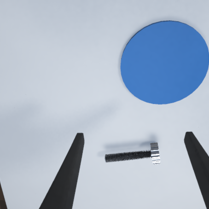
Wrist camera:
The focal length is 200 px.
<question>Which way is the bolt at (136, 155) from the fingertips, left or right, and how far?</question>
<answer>Something like 9 millimeters to the right.</answer>
